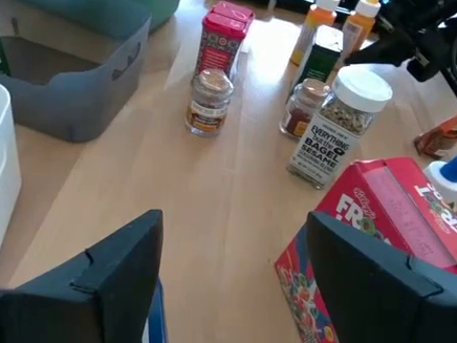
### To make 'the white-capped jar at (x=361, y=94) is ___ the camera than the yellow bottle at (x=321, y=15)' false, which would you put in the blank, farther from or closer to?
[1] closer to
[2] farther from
[2]

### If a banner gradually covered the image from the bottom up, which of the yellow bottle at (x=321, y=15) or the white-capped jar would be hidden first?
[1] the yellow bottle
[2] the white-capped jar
[2]

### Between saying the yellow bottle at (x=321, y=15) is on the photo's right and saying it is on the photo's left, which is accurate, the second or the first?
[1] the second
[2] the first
[2]

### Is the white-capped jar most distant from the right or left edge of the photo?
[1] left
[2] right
[1]

